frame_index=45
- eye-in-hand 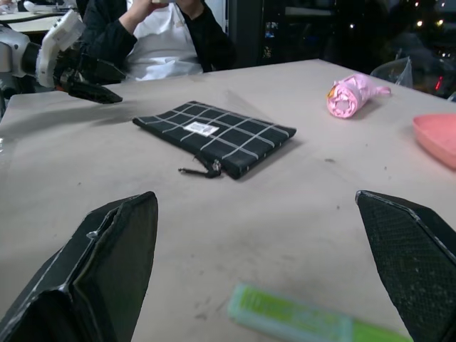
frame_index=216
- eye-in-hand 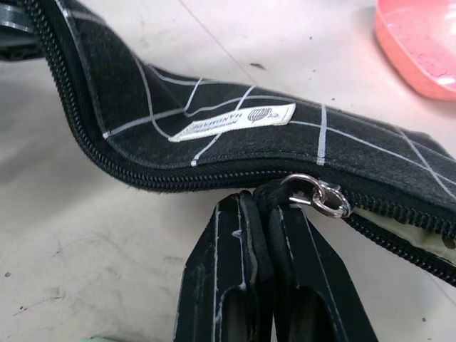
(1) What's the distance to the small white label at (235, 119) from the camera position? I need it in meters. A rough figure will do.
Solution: 0.11
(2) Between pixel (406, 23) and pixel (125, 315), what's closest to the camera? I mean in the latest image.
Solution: pixel (125, 315)
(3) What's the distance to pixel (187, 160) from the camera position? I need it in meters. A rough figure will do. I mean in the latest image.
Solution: 0.09
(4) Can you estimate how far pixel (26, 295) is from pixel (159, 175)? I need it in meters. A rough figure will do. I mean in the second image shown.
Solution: 0.10
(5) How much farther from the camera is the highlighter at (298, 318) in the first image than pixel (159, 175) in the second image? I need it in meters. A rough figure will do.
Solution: 0.10
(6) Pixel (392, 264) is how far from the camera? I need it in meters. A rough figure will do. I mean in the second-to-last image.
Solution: 0.08
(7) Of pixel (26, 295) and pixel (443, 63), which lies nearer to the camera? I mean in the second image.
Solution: pixel (26, 295)
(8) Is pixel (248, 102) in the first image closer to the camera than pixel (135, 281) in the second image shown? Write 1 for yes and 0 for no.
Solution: 0
